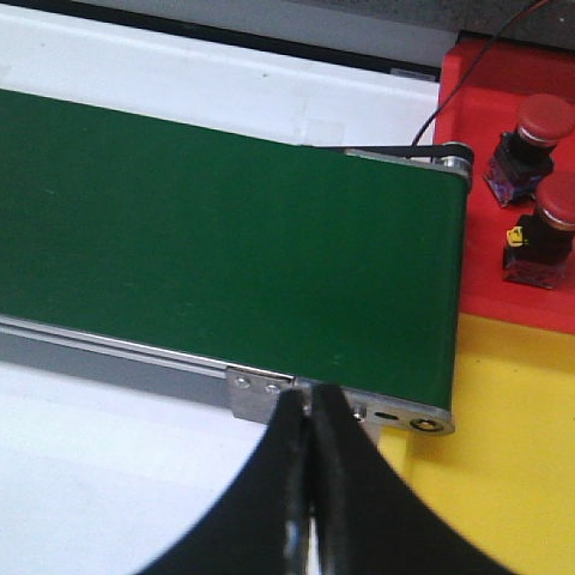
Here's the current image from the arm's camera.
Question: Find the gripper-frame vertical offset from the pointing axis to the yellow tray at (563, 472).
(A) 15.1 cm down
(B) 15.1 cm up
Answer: (A)

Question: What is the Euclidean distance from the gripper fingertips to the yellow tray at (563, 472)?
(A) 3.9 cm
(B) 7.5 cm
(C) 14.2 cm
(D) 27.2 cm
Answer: (D)

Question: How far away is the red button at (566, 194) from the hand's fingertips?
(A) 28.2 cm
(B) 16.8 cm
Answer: (A)

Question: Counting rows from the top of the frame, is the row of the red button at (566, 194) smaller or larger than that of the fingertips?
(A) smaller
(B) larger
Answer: (A)

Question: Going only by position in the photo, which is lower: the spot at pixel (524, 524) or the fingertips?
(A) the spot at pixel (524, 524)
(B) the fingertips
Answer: (A)

